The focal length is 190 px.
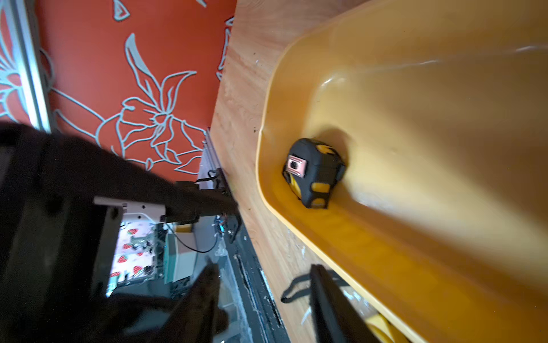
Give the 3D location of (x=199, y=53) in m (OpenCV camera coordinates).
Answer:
(-0.204, -0.316, 0.570)

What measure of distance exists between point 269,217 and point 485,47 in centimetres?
28.8

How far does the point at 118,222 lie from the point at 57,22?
59.8cm

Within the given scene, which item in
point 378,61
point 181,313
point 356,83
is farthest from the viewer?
point 356,83

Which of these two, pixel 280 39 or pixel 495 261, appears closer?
pixel 495 261

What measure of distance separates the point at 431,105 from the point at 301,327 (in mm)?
271

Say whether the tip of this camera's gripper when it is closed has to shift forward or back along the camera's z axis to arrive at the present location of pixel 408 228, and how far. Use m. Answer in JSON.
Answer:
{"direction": "forward", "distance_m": 0.057}

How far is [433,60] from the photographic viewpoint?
0.473ft

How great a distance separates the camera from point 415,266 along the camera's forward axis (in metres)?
0.138

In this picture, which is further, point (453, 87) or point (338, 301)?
point (453, 87)

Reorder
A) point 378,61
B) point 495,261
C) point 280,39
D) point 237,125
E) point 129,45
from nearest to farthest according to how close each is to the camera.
point 495,261 → point 378,61 → point 280,39 → point 237,125 → point 129,45

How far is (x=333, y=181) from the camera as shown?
200 mm

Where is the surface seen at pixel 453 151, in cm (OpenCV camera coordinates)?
(12.8, -1.0, 13.2)

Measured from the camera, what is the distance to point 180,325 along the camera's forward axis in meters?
0.061

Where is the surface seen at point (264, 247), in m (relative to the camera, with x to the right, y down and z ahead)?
(-0.006, 0.129, 0.333)

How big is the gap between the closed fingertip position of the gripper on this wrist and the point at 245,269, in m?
0.336

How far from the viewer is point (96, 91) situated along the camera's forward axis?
52.3 centimetres

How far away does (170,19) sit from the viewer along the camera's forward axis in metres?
0.504

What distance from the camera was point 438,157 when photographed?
139mm

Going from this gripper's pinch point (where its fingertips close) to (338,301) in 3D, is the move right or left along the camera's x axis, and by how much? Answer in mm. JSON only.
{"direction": "right", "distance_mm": 25}

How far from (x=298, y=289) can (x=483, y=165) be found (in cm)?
22.7

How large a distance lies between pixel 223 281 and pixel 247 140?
0.336 m

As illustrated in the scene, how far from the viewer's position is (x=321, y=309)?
0.084 m

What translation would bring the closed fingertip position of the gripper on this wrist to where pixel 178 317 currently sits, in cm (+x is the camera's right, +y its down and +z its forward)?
(-3.0, -0.4, -3.2)

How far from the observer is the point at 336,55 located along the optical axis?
18.5 centimetres

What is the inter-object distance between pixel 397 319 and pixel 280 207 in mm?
121

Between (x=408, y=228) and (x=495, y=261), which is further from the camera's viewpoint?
(x=408, y=228)
